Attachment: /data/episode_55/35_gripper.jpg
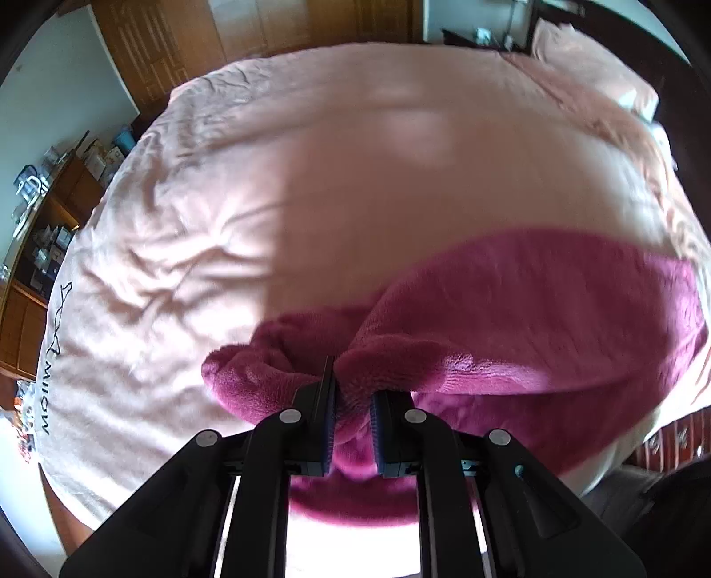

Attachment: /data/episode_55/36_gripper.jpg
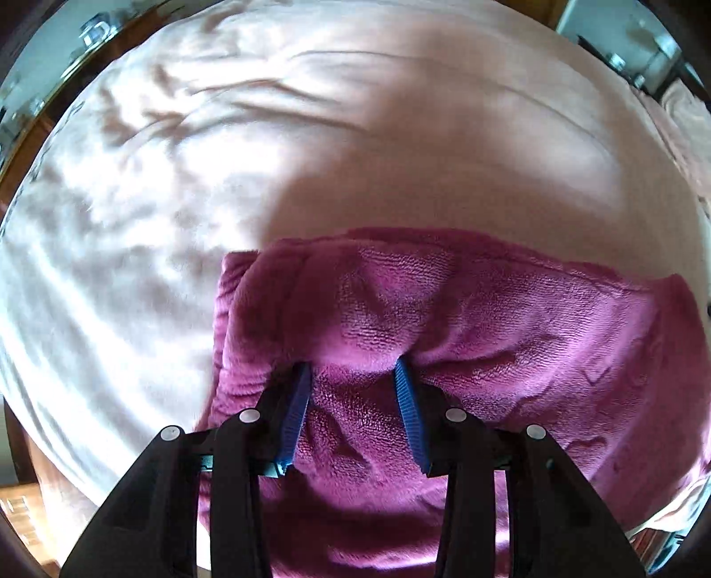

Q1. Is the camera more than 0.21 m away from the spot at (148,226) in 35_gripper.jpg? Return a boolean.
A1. true

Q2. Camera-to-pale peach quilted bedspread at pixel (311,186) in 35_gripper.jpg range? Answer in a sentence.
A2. As far as I can tell, the pale peach quilted bedspread at pixel (311,186) in 35_gripper.jpg is 0.37 m from the camera.

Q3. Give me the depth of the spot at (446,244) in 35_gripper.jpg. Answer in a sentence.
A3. The spot at (446,244) in 35_gripper.jpg is at a depth of 0.32 m.

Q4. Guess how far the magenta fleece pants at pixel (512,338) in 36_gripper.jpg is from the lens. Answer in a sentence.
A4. The magenta fleece pants at pixel (512,338) in 36_gripper.jpg has a depth from the camera of 0.11 m.

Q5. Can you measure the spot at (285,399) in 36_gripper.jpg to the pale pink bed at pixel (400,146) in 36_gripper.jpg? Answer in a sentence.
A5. As the crow flies, the spot at (285,399) in 36_gripper.jpg to the pale pink bed at pixel (400,146) in 36_gripper.jpg is 0.19 m.

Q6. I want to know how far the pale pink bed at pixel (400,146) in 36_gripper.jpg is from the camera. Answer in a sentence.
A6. The pale pink bed at pixel (400,146) in 36_gripper.jpg appears at a camera distance of 0.19 m.

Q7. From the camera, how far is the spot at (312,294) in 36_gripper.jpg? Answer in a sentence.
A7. The distance between the camera and the spot at (312,294) in 36_gripper.jpg comes out to 0.11 m.

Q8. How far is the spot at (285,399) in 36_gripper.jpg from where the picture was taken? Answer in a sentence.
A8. Looking through the camera, the spot at (285,399) in 36_gripper.jpg is about 0.09 m away.

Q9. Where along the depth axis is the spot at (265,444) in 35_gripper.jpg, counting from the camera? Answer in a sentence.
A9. The depth of the spot at (265,444) in 35_gripper.jpg is 0.06 m.

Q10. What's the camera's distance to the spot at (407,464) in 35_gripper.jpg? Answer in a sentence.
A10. The spot at (407,464) in 35_gripper.jpg lies at roughly 0.06 m from the camera.

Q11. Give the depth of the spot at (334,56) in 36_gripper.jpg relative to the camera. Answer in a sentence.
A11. Measured from the camera, the spot at (334,56) in 36_gripper.jpg is 0.20 m away.

